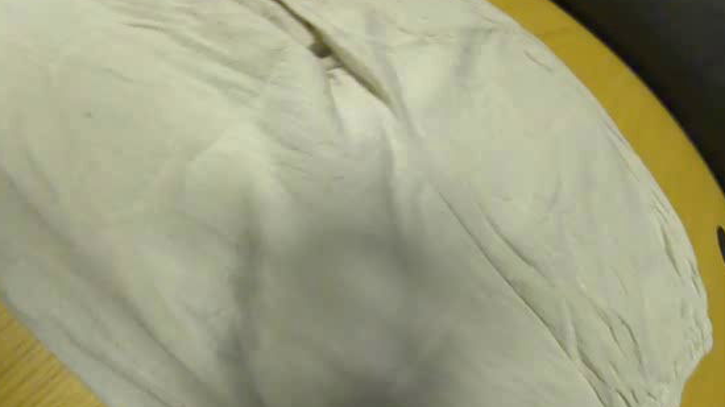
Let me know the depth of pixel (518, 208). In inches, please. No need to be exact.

Approx. 8 inches

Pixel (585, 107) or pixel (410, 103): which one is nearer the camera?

Pixel (410, 103)

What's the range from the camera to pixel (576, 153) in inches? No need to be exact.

Approx. 10 inches

